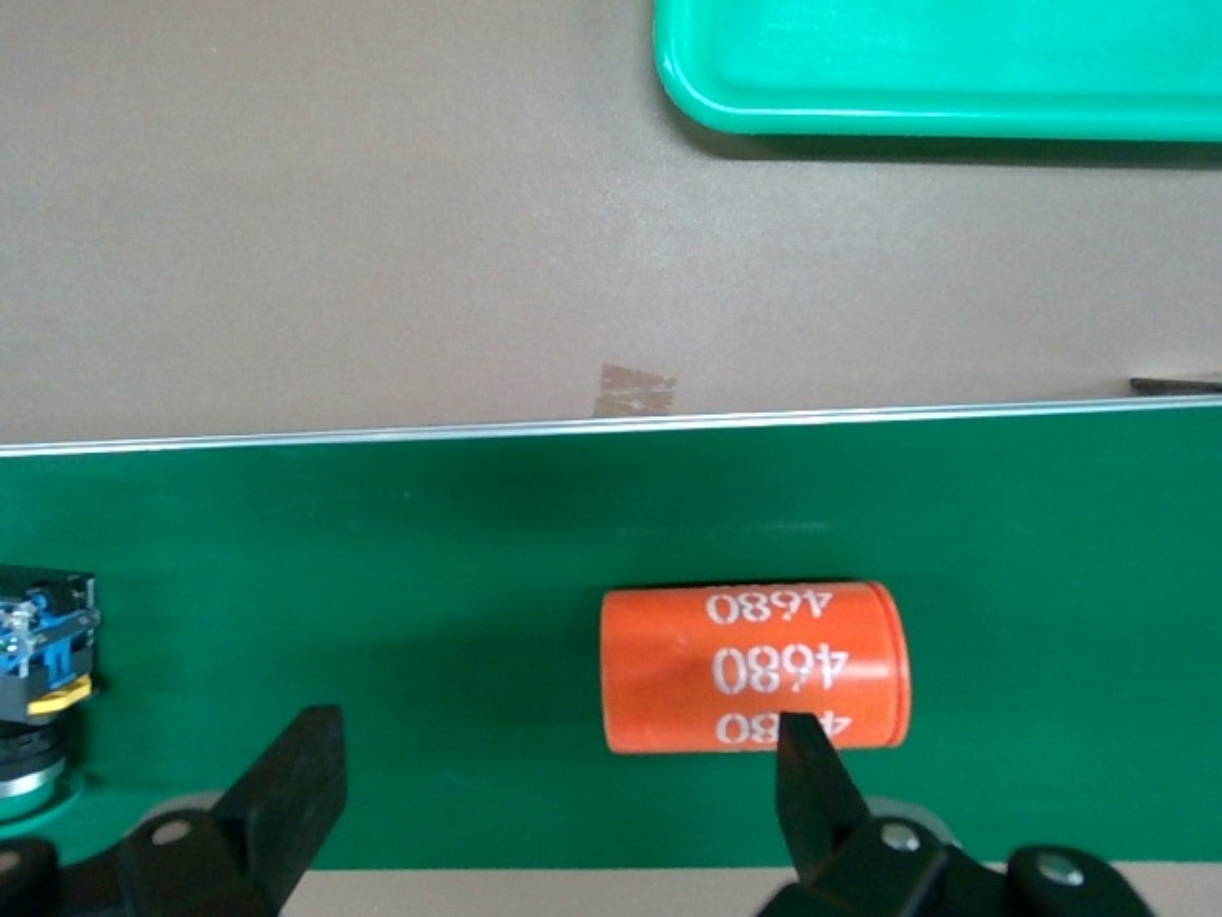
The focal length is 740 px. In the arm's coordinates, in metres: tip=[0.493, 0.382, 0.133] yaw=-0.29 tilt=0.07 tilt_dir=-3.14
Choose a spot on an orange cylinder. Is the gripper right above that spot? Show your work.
Orange cylinder: at (701, 663)
Where the gripper would land: (593, 623)
Gap right in the image ≈ 0.032 m
Gap up in the image ≈ -0.001 m
Image right, in the arm's axes = (cos(yaw), sin(yaw)) = (cos(-0.29), sin(-0.29)) = (0.958, -0.286)
Image up, in the arm's axes = (-sin(yaw), cos(yaw)) = (0.286, 0.958)
Move = gap right * image right + gap up * image up = 0.032 * (0.958, -0.286) + (-0.001) * (0.286, 0.958) = (0.030, -0.010) m
Goal = tip + move = (0.493, 0.382) + (0.030, -0.010) = (0.523, 0.372) m
Length of the move = sqrt(0.030^2 + (-0.010)^2) = 0.032 m
Lined up (within 0.02 m)? 0.032 >= 0.02, so no
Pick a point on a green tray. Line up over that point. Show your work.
Green tray: at (923, 67)
Where the gripper would land: (593, 623)
Gap right in the image ≈ 0.117 m
Gap up in the image ≈ 0.184 m
Image right, in the arm's axes = (cos(yaw), sin(yaw)) = (cos(-0.29), sin(-0.29)) = (0.958, -0.286)
Image up, in the arm's axes = (-sin(yaw), cos(yaw)) = (0.286, 0.958)
Move = gap right * image right + gap up * image up = 0.117 * (0.958, -0.286) + 0.184 * (0.286, 0.958) = (0.165, 0.143) m
Goal = tip + move = (0.493, 0.382) + (0.165, 0.143) = (0.658, 0.525) m
Length of the move = sqrt(0.165^2 + 0.143^2) = 0.218 m
Lined up before the move (within 0.02 m)? 0.218 >= 0.02, so no
